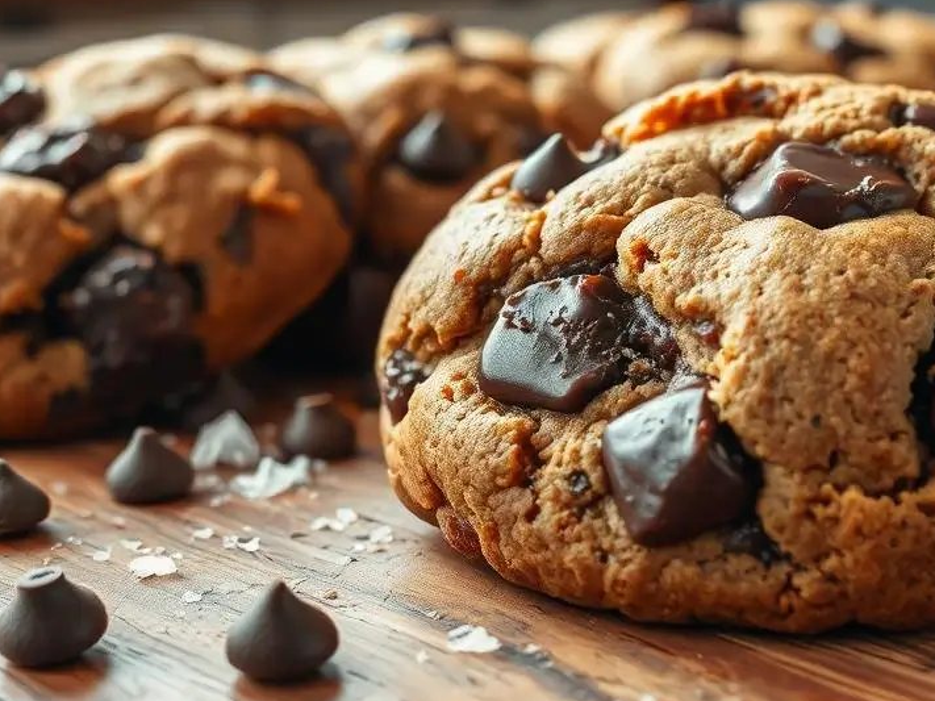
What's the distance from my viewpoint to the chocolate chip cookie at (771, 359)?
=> Roughly 9.9 in from the viewpoint.
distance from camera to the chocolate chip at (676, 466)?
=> Approximately 9.8 in.
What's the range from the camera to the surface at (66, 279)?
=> 12.5 in.
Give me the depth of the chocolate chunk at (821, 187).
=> The depth is 10.5 in.
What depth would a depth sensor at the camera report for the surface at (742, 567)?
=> 9.8 in, roughly.
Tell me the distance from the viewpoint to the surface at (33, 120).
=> About 13.1 in.
